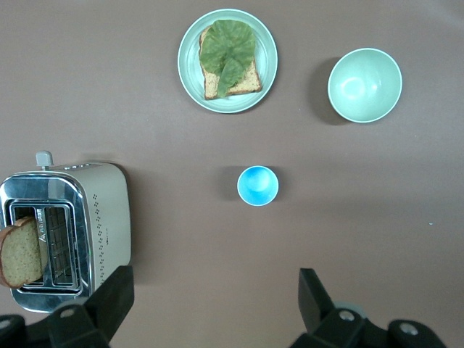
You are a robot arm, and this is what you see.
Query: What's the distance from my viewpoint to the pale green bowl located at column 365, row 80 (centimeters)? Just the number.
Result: 56.1
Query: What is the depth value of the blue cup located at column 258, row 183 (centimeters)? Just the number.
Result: 60.4
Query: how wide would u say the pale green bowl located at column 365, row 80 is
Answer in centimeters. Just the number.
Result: 13.2
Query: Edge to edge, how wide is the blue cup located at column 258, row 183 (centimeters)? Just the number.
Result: 8.3
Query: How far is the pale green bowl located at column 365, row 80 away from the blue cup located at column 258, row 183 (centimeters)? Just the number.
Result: 29.9
